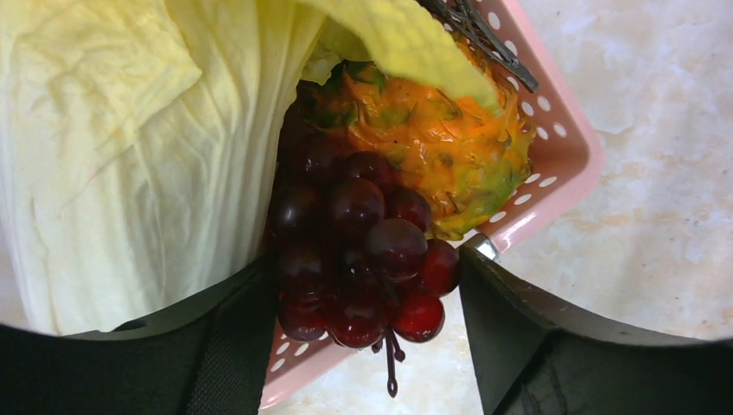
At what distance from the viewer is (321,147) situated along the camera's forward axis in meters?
0.134

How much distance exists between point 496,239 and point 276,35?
12.3cm

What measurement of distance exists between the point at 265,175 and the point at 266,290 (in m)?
0.041

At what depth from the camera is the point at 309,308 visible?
0.121m

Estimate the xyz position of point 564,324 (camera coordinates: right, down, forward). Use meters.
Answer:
(0.039, 0.024, 0.075)

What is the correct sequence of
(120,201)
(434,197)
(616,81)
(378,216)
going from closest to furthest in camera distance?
(120,201), (378,216), (434,197), (616,81)

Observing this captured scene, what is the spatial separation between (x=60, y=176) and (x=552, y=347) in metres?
0.117

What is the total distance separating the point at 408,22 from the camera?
0.322 ft

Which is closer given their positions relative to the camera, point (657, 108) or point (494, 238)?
point (494, 238)

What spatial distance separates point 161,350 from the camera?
2.50 inches

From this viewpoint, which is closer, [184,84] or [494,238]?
[184,84]

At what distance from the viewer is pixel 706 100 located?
9.71 inches

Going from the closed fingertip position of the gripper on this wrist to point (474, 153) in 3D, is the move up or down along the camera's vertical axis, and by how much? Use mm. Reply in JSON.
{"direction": "up", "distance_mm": 41}

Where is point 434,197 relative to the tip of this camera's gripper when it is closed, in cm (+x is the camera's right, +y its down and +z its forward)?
(2.5, -2.3, 0.4)

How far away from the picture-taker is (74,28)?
0.081 m

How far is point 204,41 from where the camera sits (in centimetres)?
8.7

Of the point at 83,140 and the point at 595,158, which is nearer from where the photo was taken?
the point at 83,140

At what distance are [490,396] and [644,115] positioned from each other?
0.764ft

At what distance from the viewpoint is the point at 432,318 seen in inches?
4.81

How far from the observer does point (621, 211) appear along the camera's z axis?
25.4 centimetres

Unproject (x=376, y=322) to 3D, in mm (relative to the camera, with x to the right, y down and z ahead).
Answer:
(1, 37, 120)

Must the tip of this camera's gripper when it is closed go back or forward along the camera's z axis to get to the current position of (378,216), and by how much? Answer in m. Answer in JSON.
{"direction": "back", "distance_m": 0.028}

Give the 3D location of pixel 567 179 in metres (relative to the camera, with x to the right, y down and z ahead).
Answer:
(0.089, -0.013, 0.169)

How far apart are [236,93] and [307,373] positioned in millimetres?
134

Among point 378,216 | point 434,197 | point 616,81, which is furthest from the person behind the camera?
point 616,81

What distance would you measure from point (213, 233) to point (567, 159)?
161 mm

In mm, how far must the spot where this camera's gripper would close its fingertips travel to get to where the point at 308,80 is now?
77
